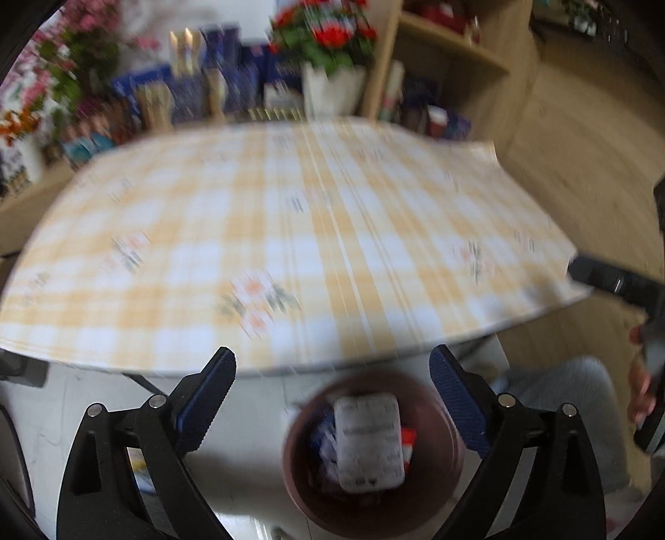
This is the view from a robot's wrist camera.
Q: What's the depth to the spot at 414,74?
(A) 72.2 centimetres
(B) 50.9 centimetres
A: A
Q: Where along the depth axis is the spot at 380,123, counting from the camera?
(A) 60.2 centimetres
(B) 32.8 centimetres
(C) 17.9 centimetres
(D) 110.3 centimetres
A: A
Q: What's the camera's distance to the spot at 316,160?
(A) 87.4 centimetres
(B) 41.7 centimetres
A: B
